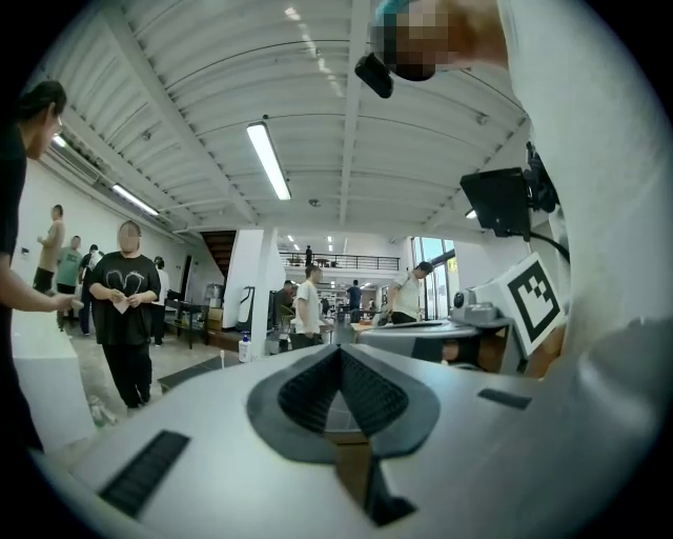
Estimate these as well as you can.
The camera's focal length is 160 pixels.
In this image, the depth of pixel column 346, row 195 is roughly two hundred seven centimetres.
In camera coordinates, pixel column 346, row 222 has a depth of two hundred eighty-seven centimetres.
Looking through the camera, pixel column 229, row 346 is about two hundred twenty-six centimetres away.
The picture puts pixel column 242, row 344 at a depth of sixty-eight centimetres.
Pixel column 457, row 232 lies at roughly two hundred eighty-four centimetres from the camera.
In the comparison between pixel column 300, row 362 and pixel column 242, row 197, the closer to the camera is pixel column 300, row 362.
